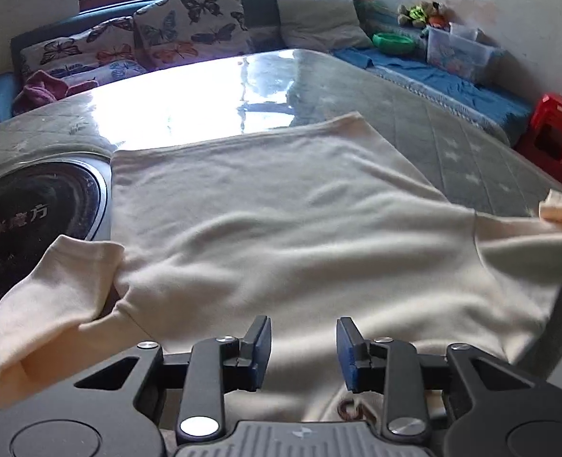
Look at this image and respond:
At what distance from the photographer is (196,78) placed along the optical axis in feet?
1.77

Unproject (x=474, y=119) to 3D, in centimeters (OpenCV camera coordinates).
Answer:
(84.0, -48.7, 134.2)

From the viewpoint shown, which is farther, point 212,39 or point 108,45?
point 212,39

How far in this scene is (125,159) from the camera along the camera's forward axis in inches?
13.12

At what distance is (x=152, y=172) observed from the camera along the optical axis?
0.32 m

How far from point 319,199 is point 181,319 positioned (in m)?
0.15

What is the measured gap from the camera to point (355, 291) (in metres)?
0.22

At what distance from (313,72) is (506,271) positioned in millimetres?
475

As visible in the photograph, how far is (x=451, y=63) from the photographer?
173.6 centimetres

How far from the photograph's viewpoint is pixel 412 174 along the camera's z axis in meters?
0.33

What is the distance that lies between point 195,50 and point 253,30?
0.44m

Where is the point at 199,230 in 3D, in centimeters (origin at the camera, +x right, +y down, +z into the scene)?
(-6.1, 0.1, 25.9)

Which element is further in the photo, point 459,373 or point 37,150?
point 37,150

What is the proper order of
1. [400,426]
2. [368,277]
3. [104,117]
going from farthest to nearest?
[104,117]
[368,277]
[400,426]

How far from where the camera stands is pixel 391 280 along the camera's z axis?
0.747 ft

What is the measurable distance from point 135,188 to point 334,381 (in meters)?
0.23

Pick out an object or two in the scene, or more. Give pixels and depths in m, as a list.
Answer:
- cream sweater [282,237]: 0.256 m

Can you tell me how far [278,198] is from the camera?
0.29 metres
